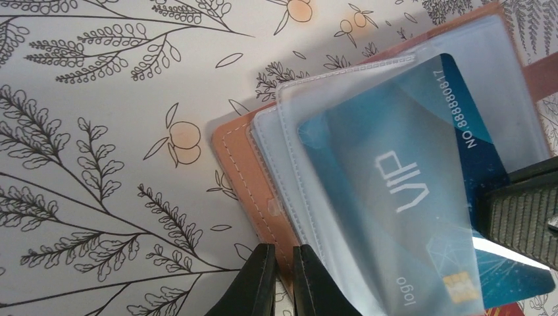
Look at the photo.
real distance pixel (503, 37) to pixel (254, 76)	9.2 centimeters
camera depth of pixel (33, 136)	7.3 centimeters
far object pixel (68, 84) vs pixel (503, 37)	pixel (503, 37)
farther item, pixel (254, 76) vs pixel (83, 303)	pixel (254, 76)
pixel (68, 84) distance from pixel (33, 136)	1.6 centimeters
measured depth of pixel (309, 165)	9.5 centimeters
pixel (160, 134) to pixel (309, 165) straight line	4.8 centimeters
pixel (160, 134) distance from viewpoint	8.6 centimeters
